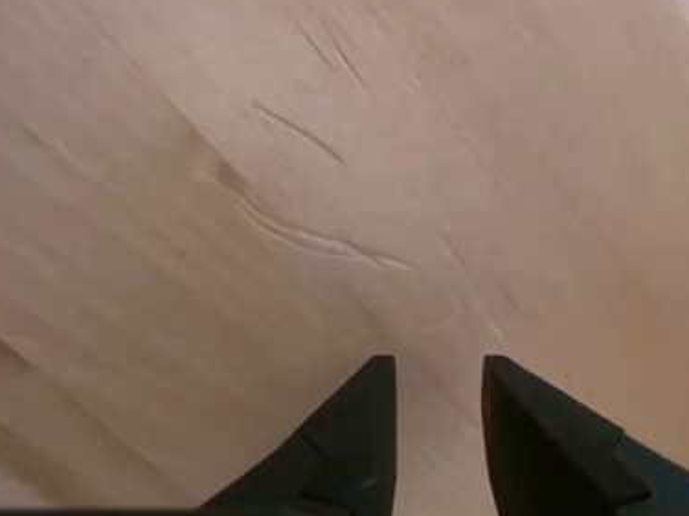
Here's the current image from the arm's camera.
The camera is separated from pixel x=65, y=33 by 0.10 m.
Straight-line distance, pixel x=649, y=70 to pixel x=101, y=72: 0.11 m.
Comparing how far pixel x=101, y=72 and pixel x=649, y=70 are from the camera, the nearer is pixel x=101, y=72.
The depth of pixel x=212, y=239 exceeds that of pixel x=377, y=428 by 0.04 m.
Pixel x=212, y=239 and pixel x=634, y=305 are 0.09 m apart.
The camera depth at pixel x=634, y=305 is 0.13 m.
Between pixel x=326, y=8 and pixel x=377, y=428, the distance is 0.08 m.
